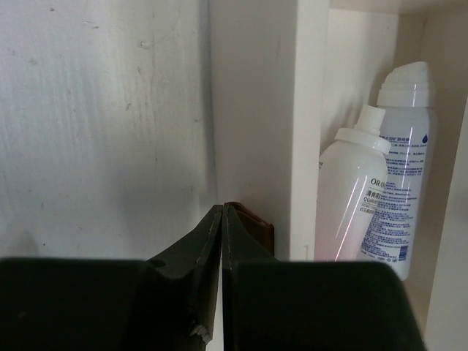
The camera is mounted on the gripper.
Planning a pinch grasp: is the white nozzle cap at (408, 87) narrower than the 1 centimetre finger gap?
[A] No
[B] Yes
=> A
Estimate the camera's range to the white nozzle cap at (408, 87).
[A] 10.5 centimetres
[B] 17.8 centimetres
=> B
